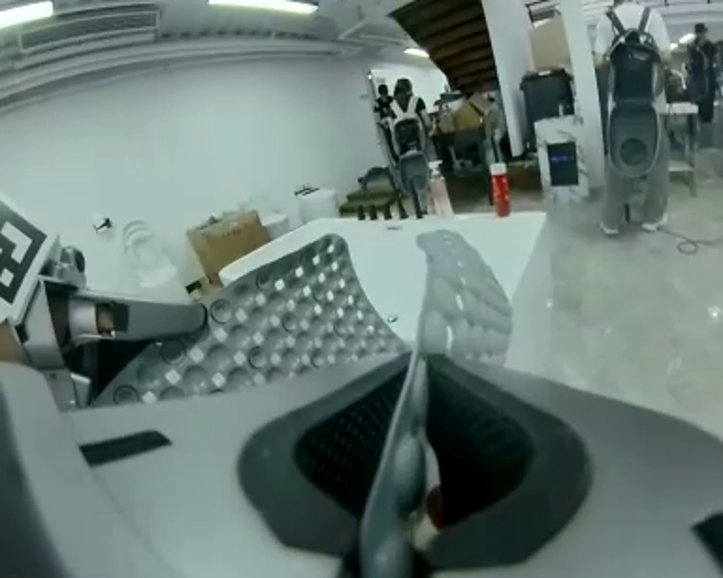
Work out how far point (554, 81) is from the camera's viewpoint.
1977 mm

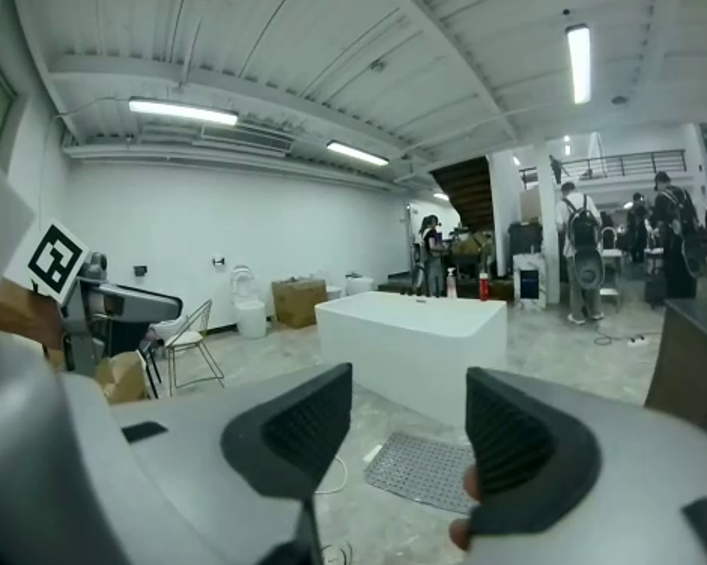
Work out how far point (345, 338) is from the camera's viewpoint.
1758 mm

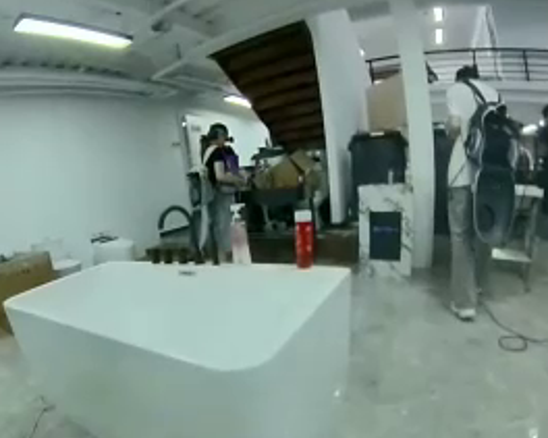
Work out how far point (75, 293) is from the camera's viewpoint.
1138 mm

